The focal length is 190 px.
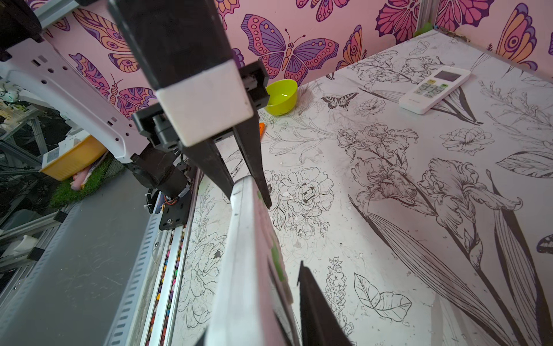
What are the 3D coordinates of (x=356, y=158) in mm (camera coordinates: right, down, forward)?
(166, -19, 380)

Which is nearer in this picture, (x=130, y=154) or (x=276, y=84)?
(x=130, y=154)

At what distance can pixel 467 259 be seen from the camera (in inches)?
9.36

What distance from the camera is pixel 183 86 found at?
6.6cm

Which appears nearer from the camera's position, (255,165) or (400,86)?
(255,165)

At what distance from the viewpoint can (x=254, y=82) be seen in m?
0.153

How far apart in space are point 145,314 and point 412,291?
0.423 metres

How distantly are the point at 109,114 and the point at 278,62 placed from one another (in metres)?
0.468

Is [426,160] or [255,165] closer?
[255,165]

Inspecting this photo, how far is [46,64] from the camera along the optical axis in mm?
278

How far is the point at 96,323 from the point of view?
0.368 meters

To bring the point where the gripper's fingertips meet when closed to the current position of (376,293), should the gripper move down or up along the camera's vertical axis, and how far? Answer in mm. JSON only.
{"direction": "down", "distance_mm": 100}

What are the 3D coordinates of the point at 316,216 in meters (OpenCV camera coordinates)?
(0.078, 0.078, 0.340)

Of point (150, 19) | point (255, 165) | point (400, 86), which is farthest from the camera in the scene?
point (400, 86)

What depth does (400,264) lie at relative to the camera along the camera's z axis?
259mm

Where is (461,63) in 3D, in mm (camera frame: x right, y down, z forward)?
(415, -213, 425)

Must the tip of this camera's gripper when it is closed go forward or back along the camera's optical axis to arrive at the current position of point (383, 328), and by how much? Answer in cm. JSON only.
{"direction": "forward", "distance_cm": 13.5}

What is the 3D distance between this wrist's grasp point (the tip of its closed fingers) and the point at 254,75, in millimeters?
131

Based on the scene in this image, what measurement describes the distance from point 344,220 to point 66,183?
0.918m

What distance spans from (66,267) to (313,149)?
67.4cm

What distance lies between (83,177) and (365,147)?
0.877 metres

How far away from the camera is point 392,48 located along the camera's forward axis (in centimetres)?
54.6

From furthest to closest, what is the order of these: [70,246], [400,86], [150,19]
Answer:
1. [70,246]
2. [400,86]
3. [150,19]

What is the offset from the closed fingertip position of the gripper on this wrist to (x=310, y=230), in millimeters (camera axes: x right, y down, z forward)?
(66, 47, 235)

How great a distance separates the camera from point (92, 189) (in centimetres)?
64.4

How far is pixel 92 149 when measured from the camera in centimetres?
64.8

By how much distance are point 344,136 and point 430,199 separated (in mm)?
187
